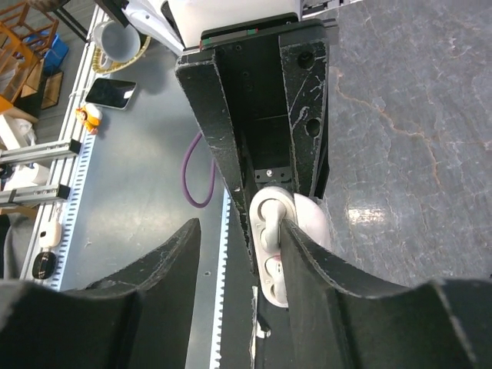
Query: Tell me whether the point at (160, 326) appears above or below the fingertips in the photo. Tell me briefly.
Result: In the photo, the point at (160, 326) is below the fingertips.
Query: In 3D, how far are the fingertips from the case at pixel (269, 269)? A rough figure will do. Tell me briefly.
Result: 3 cm away.
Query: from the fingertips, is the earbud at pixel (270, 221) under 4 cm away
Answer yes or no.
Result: Yes.
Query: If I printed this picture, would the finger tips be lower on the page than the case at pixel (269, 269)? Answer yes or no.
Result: No.
